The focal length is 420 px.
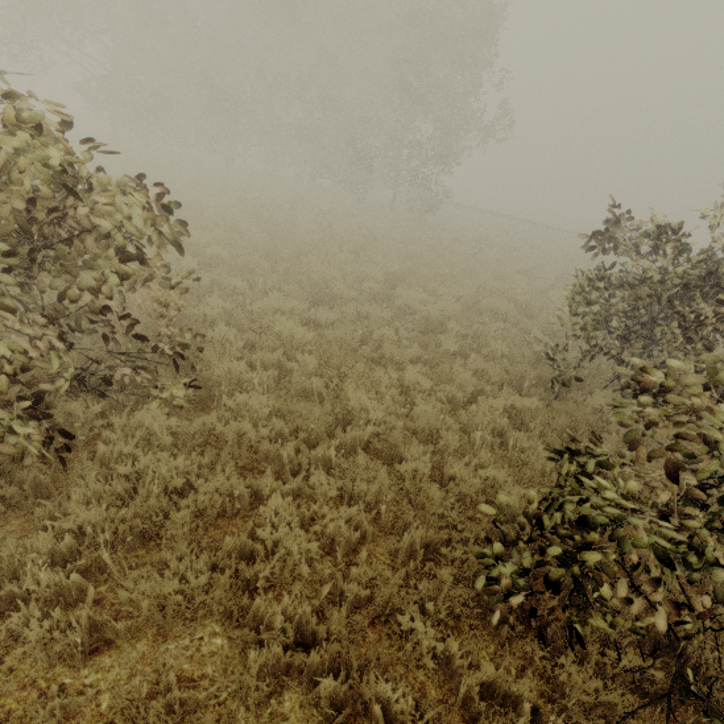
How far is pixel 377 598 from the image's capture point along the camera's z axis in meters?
3.26

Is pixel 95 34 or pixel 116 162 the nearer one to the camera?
pixel 116 162

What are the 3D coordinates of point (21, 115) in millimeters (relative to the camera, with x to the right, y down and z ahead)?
(-2462, -1777, 3257)

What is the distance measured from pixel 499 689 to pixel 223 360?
4.88 m

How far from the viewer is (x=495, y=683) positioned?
10.2 feet

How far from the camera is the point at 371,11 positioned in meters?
20.5

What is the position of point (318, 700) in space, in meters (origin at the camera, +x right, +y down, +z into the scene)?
(-0.30, 2.41, 2.88)

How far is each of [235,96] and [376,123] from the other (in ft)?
25.3

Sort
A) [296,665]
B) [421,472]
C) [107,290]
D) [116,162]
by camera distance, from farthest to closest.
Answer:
[116,162]
[421,472]
[107,290]
[296,665]

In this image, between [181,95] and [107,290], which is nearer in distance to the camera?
[107,290]

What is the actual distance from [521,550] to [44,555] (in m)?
4.23

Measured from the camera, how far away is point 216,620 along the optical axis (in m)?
3.37

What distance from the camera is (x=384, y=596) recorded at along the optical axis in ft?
11.2

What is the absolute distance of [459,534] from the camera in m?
4.01

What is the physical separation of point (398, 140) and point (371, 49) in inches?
263

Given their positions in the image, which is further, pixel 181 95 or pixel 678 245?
pixel 181 95

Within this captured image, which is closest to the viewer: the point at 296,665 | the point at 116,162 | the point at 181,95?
the point at 296,665

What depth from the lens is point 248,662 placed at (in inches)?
112

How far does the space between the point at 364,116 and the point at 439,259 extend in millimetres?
11437

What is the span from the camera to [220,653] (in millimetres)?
3088

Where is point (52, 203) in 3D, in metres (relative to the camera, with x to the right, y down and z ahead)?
(-2.93, -1.49, 4.20)

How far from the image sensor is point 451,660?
3.22m

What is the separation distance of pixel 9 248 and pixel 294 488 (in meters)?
3.28
